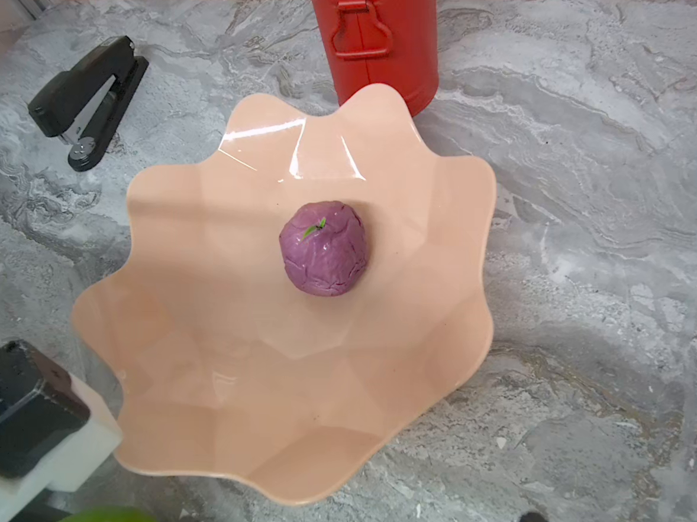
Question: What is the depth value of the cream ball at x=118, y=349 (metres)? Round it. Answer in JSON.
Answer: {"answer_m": null}

Question: Give a pixel on the salmon-pink fruit bowl, and its distance along the optical axis in metres. Answer in JSON.
Answer: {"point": [209, 305], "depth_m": 0.29}

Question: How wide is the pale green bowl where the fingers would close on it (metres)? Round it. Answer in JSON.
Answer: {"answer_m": null}

